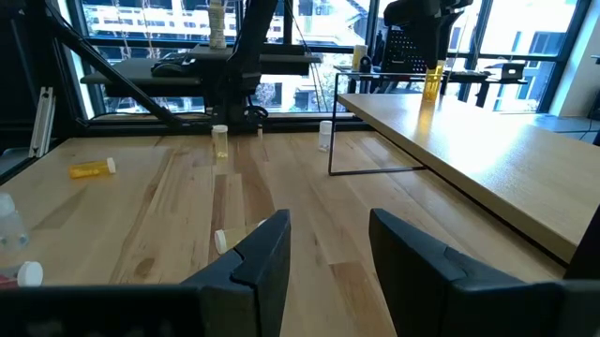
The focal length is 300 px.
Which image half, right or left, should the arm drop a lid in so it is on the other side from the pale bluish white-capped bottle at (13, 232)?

right

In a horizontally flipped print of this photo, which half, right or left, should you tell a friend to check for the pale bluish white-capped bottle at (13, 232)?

right

